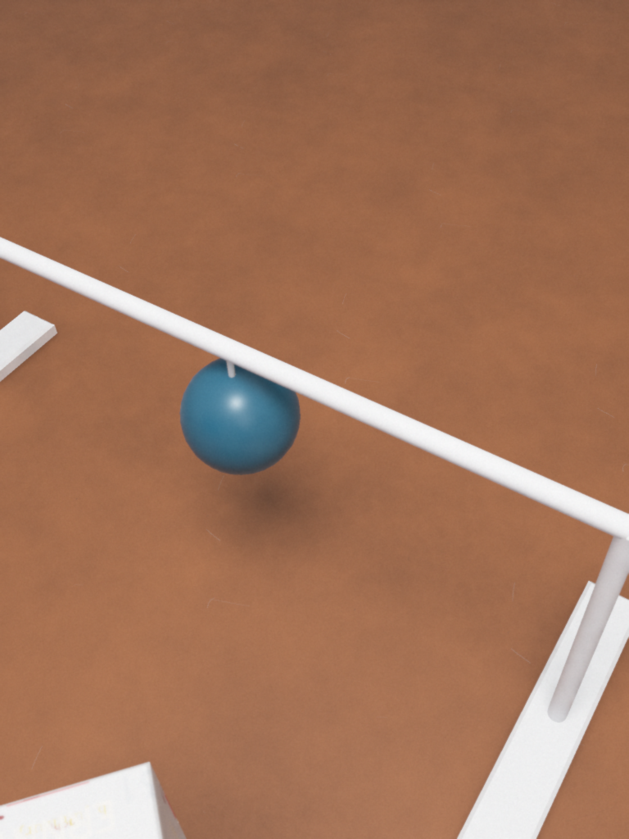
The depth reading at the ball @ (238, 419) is 39 cm.
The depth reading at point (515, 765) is 42 cm.
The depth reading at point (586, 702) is 44 cm.
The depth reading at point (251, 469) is 41 cm.
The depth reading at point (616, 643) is 46 cm.
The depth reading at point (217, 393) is 40 cm.
